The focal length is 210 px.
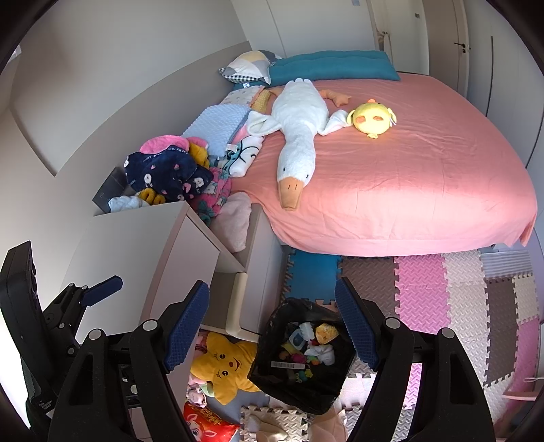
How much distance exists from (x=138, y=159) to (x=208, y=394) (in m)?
1.035

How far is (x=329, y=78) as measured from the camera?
1320 millimetres

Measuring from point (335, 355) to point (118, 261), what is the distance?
82.3 cm

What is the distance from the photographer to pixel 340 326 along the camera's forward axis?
739 millimetres

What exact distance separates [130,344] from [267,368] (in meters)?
0.869

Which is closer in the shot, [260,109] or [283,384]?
[283,384]

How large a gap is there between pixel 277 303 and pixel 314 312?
0.892ft

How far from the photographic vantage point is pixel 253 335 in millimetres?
665

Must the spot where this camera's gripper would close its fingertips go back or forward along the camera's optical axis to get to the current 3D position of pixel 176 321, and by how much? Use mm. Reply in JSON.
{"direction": "back", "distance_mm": 51}

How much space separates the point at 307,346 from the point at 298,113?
1.000 meters

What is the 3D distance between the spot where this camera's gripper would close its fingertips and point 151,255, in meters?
0.298

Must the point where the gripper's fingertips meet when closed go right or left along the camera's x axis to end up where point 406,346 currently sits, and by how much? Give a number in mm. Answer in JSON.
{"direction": "right", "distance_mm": 51}

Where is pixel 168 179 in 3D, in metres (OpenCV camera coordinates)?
(-0.318, -0.149, 0.572)

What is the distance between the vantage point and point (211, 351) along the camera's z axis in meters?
0.799

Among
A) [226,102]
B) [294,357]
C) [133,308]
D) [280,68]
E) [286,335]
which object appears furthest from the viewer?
[280,68]

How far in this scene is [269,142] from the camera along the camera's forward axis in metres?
0.916

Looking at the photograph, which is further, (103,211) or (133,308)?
(103,211)

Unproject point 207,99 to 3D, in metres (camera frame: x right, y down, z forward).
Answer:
(-0.450, -0.900, 1.202)

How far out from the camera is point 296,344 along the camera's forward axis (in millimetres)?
799

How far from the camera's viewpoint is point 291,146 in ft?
2.329

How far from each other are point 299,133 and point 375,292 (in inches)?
30.56

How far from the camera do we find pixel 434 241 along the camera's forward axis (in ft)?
2.366

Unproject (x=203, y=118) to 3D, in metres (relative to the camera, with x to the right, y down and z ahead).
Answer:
(-0.352, -0.567, 0.927)

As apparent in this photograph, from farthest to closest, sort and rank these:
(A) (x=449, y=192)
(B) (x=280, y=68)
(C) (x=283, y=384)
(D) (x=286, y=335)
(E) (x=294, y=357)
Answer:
(B) (x=280, y=68)
(D) (x=286, y=335)
(E) (x=294, y=357)
(C) (x=283, y=384)
(A) (x=449, y=192)

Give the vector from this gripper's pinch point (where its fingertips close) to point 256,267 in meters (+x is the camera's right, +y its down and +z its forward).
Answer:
(-0.055, 0.100, 0.600)

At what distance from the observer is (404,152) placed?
688 millimetres
